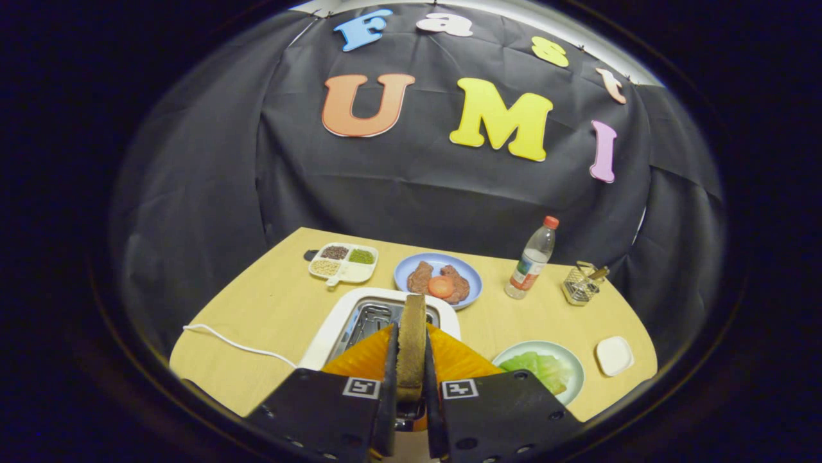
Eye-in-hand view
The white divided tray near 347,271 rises 22 millimeters from the table.
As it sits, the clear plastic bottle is 226 millimeters tall.
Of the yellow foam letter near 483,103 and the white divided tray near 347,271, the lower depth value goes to the white divided tray.
